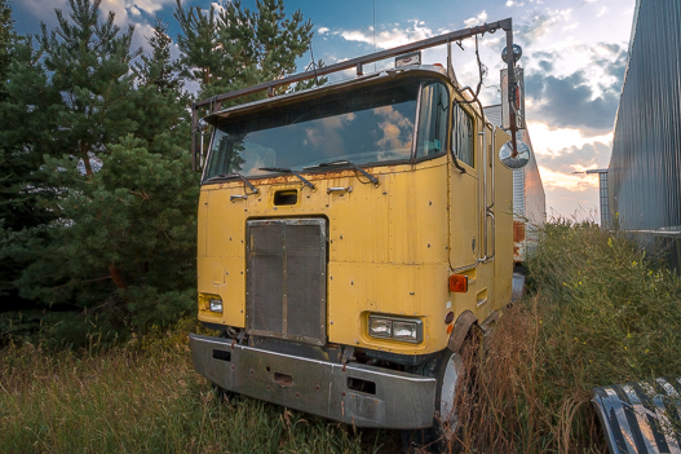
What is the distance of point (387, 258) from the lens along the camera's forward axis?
115 inches

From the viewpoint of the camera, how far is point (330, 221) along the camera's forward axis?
126 inches

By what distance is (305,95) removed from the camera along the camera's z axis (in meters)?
3.55

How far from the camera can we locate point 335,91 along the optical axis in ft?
11.4

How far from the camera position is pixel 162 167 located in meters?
6.32

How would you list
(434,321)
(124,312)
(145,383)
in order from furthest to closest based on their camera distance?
(124,312), (145,383), (434,321)

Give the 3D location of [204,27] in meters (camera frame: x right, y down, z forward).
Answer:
(-3.21, -4.74, 10.25)

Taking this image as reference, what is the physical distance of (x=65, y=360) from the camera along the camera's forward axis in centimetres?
650

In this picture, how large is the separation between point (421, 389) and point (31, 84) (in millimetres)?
8465

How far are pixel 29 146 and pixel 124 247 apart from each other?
3.70m

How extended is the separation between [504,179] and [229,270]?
10.3 feet

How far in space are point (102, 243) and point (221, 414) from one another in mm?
3572

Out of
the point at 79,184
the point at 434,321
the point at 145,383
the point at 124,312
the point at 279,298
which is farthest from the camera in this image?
the point at 124,312

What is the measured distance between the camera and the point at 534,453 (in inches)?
113

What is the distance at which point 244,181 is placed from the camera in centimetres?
365

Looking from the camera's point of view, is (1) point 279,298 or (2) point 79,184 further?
(2) point 79,184

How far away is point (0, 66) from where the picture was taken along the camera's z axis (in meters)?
9.84

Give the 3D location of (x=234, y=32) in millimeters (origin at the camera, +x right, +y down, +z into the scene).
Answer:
(-2744, -5058, 11190)

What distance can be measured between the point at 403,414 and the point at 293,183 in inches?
74.9

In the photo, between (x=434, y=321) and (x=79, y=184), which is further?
(x=79, y=184)

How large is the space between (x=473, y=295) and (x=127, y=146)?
5635 mm

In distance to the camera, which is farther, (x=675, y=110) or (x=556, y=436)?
(x=675, y=110)

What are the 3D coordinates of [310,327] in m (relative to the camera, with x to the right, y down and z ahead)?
(-0.22, 0.77, 3.22)
